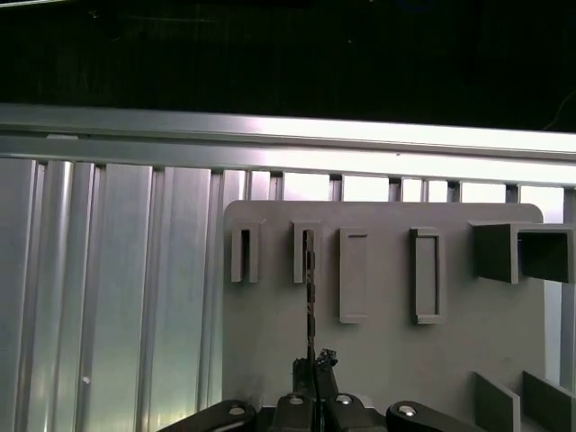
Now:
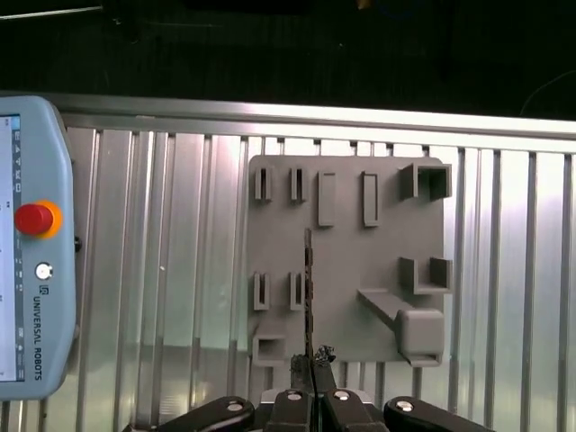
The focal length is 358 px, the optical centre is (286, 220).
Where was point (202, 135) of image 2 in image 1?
[148, 167]
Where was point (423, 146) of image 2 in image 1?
[508, 184]
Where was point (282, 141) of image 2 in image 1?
[278, 176]
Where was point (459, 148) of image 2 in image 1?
[567, 187]
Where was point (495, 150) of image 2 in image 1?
out of view
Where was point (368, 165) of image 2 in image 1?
[421, 217]
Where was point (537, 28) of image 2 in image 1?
out of view
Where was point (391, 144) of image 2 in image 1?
[456, 181]
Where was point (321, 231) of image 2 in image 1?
[344, 328]
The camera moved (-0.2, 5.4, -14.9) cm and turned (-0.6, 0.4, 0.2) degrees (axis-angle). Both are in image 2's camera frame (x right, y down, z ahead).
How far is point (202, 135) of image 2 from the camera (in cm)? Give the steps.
Match in image 1: (148, 167)
Lens distortion: small
Without the rotation = (148, 167) rotated by (0.6, -0.4, -0.2) degrees = (145, 164)
Disparity in x = 145 − 202 = -57 px
Pixels from centre = 145 − 286 = -141 px
Depth = (focal length × move right − pixels from centre × move ahead) / disparity = (358 × (-0.2) − (-141) × (-14.9)) / (-57) = (-71.6 − 2100.9) / (-57) = -2172.5 / (-57) = 38.1 cm
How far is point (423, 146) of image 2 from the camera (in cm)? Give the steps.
Match in image 1: (508, 184)
Lens distortion: small
Without the rotation = (508, 184) rotated by (0.6, -0.4, -0.2) degrees = (505, 180)
Disparity in x = 505 − 423 = 82 px
Pixels from centre = 505 − 286 = 219 px
Depth = (focal length × move right − pixels from centre × move ahead) / disparity = (358 × (-0.2) − 219 × (-14.9)) / 82 = (-71.6 − (-3263.1)) / 82 = 3191.5 / 82 = 38.9 cm
